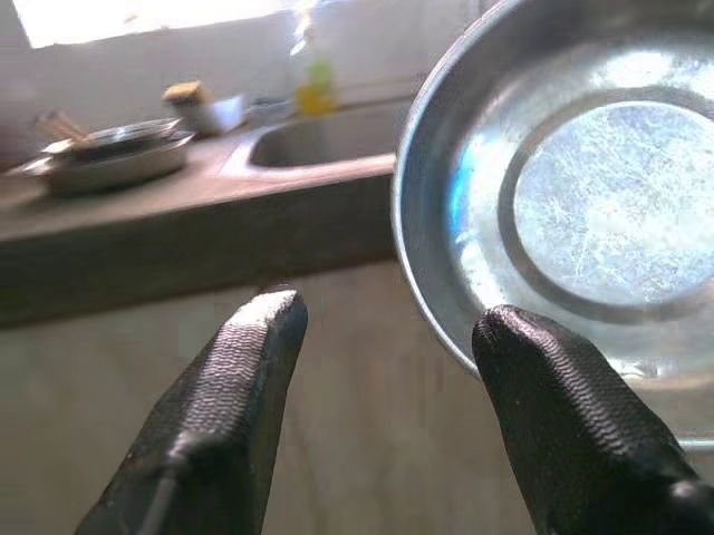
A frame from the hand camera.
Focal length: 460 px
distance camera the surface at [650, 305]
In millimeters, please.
Approximately 172 mm.
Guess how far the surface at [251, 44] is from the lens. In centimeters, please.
Approximately 85.5 cm.
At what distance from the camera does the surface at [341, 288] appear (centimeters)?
Approximately 45.4 cm.
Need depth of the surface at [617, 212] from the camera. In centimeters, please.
Approximately 17.8 cm.
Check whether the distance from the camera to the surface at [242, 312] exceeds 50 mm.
Yes.
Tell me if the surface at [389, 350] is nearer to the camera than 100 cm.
Yes.
